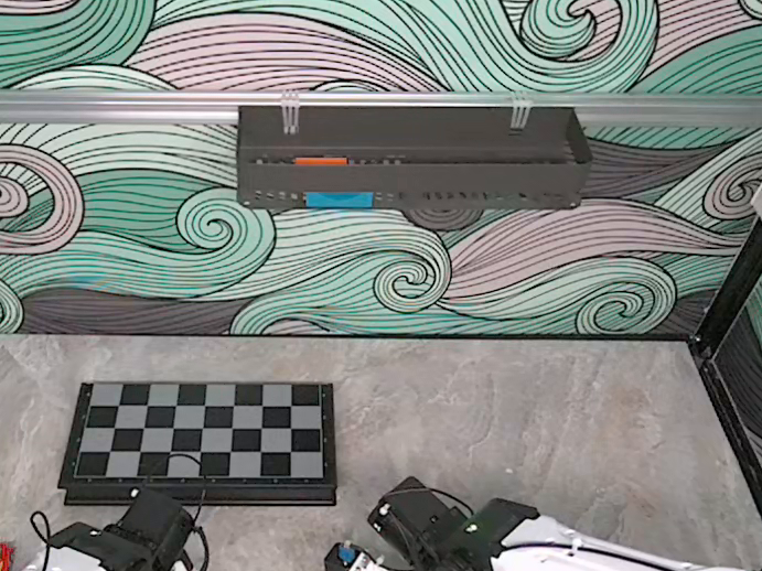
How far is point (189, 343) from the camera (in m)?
1.236
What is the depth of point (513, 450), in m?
1.104
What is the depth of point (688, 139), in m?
1.027
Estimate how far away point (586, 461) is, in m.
1.092
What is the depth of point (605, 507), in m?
1.044
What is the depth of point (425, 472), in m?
1.093
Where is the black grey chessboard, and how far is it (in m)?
(233, 443), 1.062 m
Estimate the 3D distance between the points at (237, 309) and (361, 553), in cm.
54.9
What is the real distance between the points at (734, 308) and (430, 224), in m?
0.483
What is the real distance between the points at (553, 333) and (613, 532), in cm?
37.6
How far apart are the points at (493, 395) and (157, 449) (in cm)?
49.2
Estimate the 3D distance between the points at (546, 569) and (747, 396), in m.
0.780
